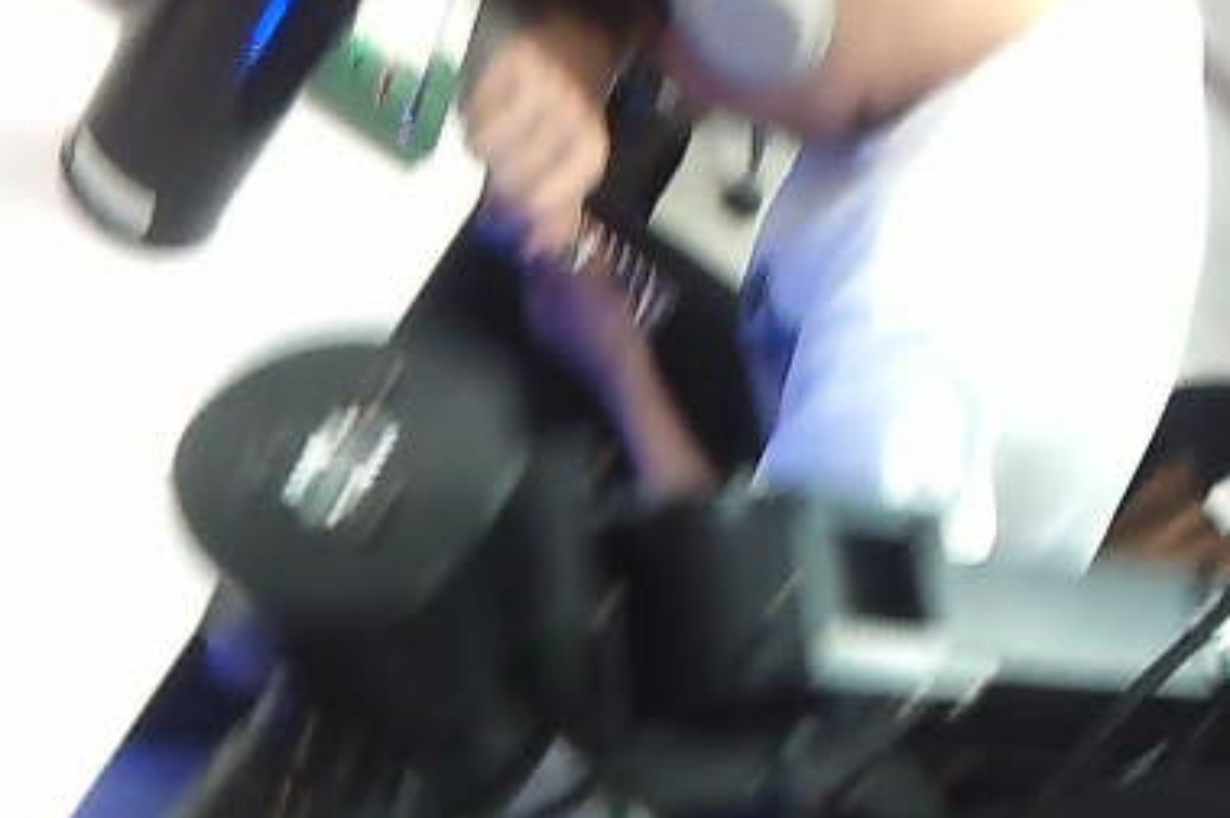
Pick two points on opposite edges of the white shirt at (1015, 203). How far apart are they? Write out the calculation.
True size ≈ 23.5 cm
Edges: (855, 143), (1198, 273)
Size in the image = √((1198 - 855)² + (273 - 143)²) = 367 px
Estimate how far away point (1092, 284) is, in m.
0.841
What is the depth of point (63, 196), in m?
0.665
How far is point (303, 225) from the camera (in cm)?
75.3
